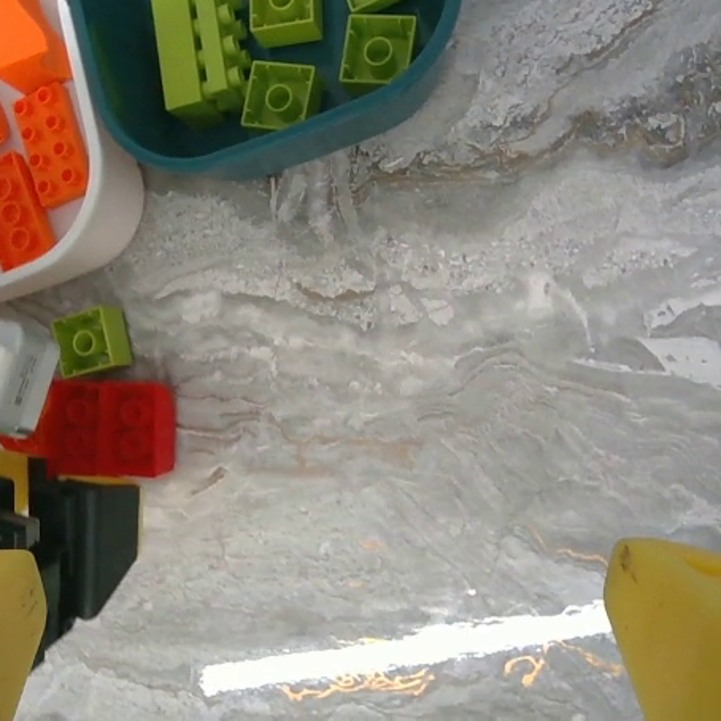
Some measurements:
(1) If this picture were projected onto a screen, which side would the green lego at 94,342 be on for the audience in front: left or right?
Solution: left
(2) If you had to point to where the red lego at 116,426 is, would you point left or right of centre?
Solution: left
